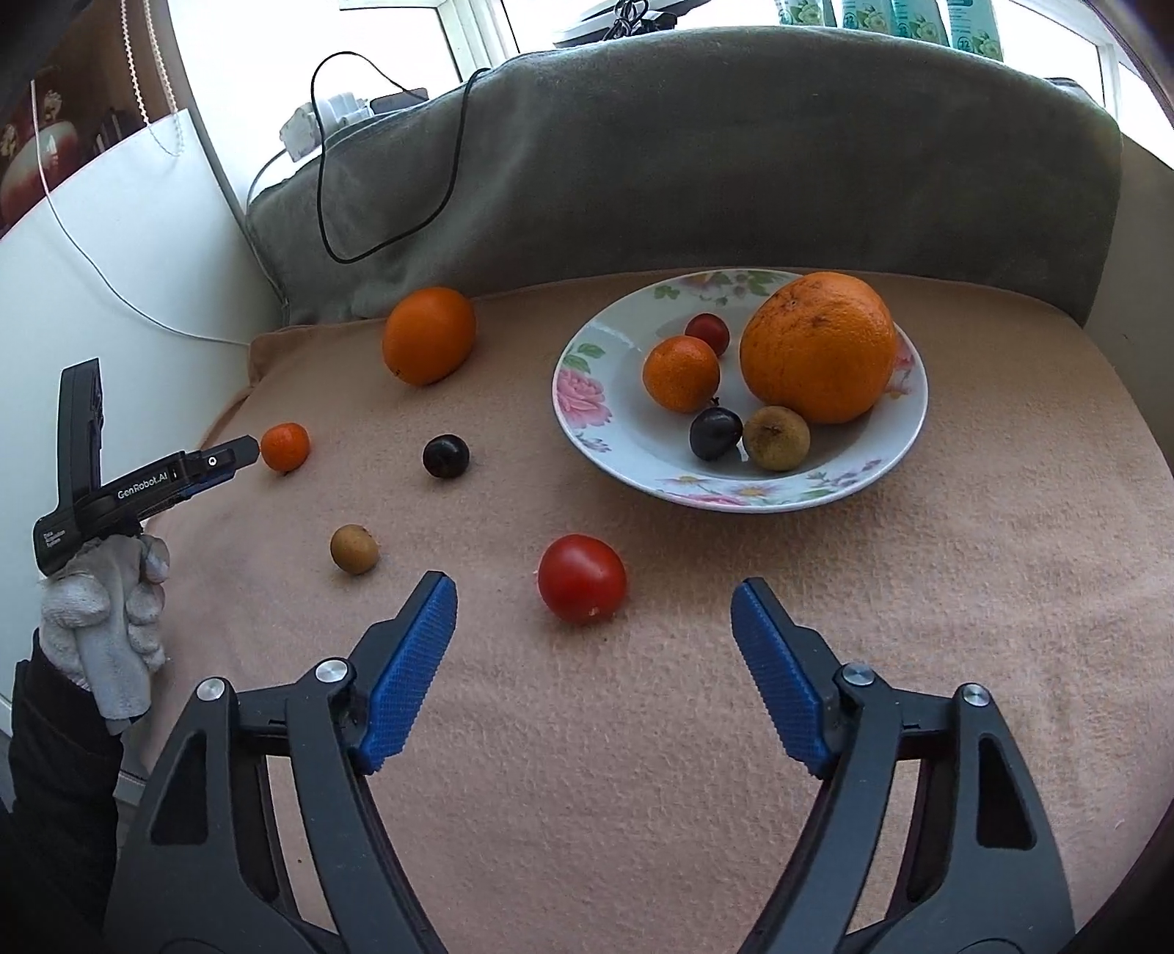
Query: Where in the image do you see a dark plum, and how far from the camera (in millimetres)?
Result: (x=445, y=456), 227 mm
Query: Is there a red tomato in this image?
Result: yes
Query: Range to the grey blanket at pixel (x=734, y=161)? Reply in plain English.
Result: About 225 mm.
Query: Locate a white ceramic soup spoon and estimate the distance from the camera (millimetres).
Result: I don't see the white ceramic soup spoon anywhere in the frame.
